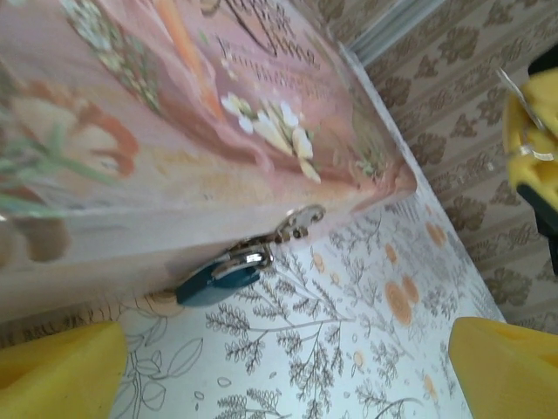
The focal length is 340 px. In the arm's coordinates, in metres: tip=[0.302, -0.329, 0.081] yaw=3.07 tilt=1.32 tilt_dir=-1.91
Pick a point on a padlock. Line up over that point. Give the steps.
Padlock: pixel (214, 278)
Where the gripper would land: (168, 385)
Offset right in the picture ≈ -0.012 m, ignoring height (the point only appears right of the landing spot because of the viewpoint)
Offset up in the picture ≈ 0.022 m
Picture right, in the arm's axes = (cos(yaw), sin(yaw)) = (cos(3.07), sin(3.07)) = (-0.997, 0.072)
Picture up, in the arm's axes = (-sin(yaw), cos(yaw)) = (-0.072, -0.997)
Move = offset right × picture right + offset up × picture up = -0.012 × (-0.997, 0.072) + 0.022 × (-0.072, -0.997) = (0.010, -0.023) m
New position = tip + move = (0.302, -0.329) + (0.010, -0.023) = (0.312, -0.352) m
Distance to move = √(0.010² + (-0.023)²) = 0.025 m
Lined up before moving (within 0.02 m)? 0.025 ≥ 0.02, so no
